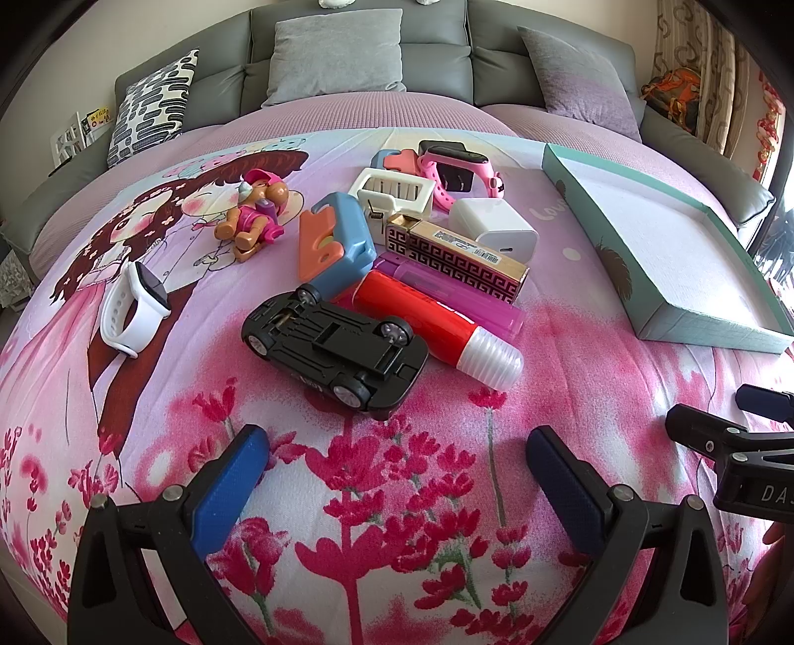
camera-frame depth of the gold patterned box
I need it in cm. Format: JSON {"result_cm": 15.2}
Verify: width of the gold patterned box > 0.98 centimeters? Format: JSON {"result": true}
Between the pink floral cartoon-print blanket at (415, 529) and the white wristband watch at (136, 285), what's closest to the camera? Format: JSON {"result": "pink floral cartoon-print blanket"}
